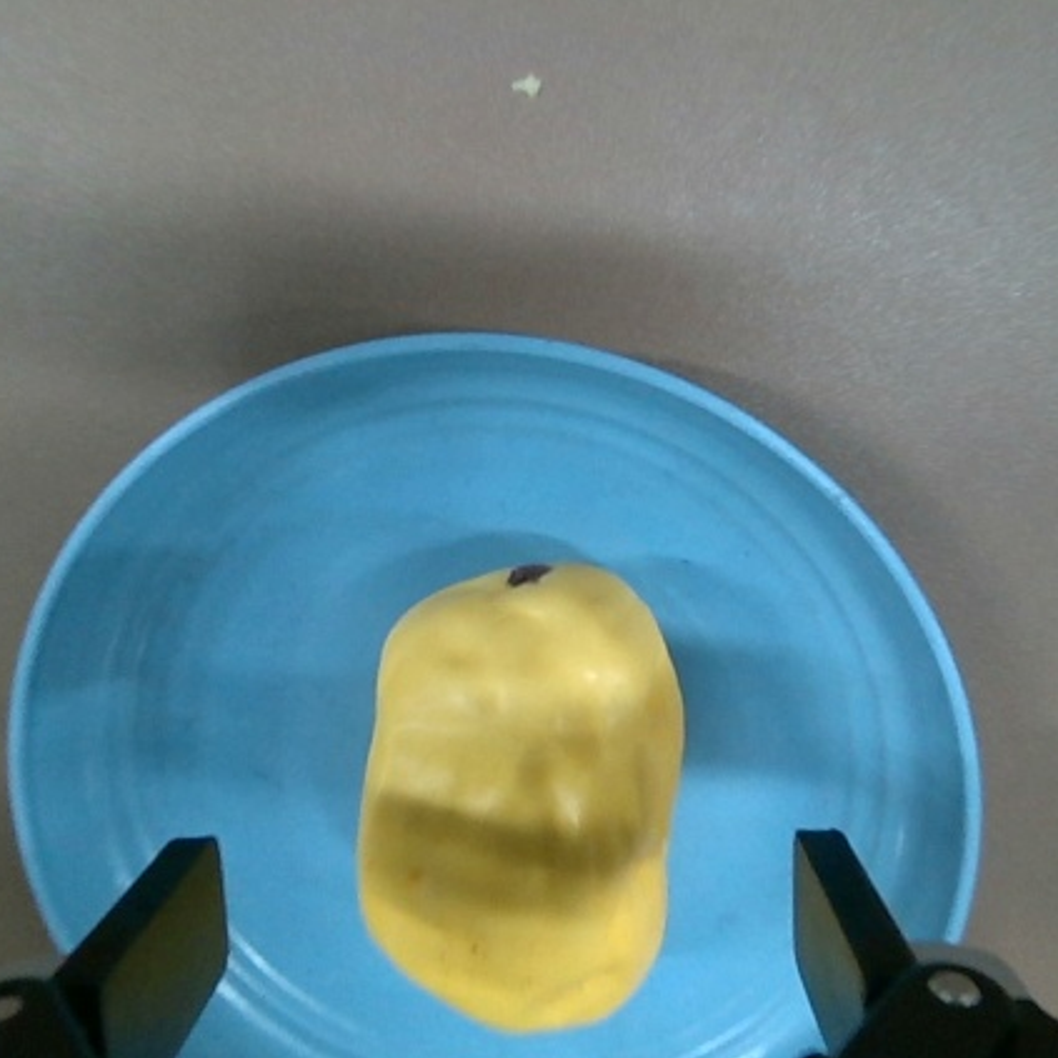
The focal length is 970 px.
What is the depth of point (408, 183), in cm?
19.1
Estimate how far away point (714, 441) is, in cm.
18.2
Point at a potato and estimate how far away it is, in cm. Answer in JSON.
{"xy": [516, 799], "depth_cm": 16.0}
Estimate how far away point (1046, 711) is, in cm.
20.2
